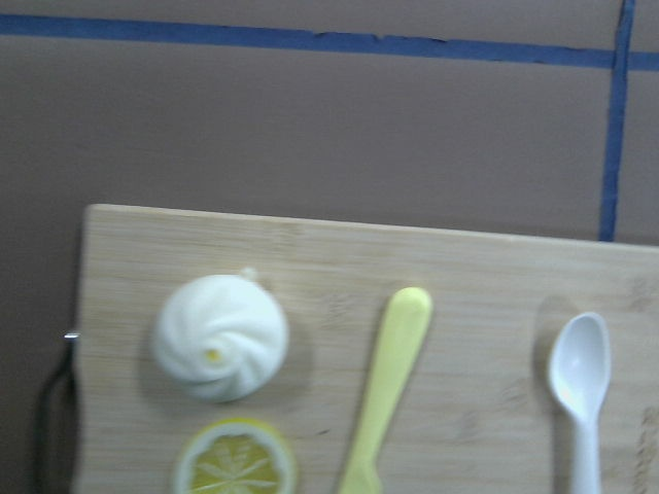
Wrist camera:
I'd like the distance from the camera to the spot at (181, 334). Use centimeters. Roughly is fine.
20 centimeters
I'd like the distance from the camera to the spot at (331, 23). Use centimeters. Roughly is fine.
24 centimeters
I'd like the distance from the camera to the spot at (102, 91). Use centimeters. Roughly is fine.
24 centimeters
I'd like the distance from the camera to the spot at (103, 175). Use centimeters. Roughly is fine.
24 centimeters
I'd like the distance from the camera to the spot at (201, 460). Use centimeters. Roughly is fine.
24 centimeters
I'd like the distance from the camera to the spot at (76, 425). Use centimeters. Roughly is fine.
25 centimeters
